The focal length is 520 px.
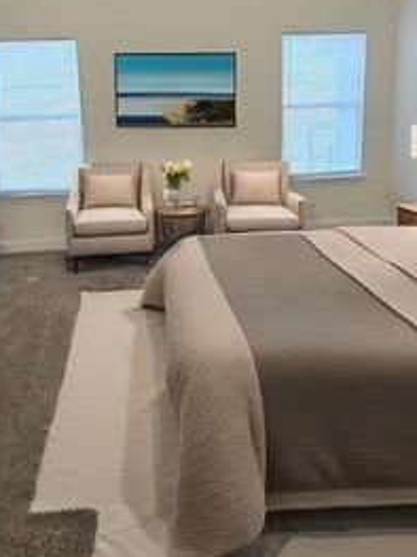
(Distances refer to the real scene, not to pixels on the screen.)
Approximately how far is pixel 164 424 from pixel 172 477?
1.03 feet

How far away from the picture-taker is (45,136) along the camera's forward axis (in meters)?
4.84

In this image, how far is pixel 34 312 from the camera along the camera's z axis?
3.53 meters

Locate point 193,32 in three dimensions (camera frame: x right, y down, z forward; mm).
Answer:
(-143, -2340, 4638)

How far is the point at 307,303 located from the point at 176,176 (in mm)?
2798

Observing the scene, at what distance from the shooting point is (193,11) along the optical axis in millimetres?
4586

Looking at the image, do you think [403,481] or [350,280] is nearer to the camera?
[403,481]

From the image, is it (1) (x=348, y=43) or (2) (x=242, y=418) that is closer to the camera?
(2) (x=242, y=418)

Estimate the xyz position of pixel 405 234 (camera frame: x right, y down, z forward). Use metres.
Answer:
(1.12, -0.28, 3.05)

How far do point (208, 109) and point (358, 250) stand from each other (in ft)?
8.80

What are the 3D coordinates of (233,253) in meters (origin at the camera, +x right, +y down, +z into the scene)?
(0.13, -0.16, 2.79)

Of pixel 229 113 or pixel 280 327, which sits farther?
pixel 229 113

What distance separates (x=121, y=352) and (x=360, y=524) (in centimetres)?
150

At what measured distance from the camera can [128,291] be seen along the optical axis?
12.6 feet

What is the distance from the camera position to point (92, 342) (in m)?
3.08

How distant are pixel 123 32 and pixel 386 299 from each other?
372cm

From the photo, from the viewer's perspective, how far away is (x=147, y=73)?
184 inches

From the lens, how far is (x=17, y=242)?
196 inches

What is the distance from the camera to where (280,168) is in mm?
4814

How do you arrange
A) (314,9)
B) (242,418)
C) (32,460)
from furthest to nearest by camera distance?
1. (314,9)
2. (32,460)
3. (242,418)

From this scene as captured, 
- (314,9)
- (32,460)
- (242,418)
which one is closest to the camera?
(242,418)

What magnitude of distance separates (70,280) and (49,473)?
2224 millimetres

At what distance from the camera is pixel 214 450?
65.0 inches
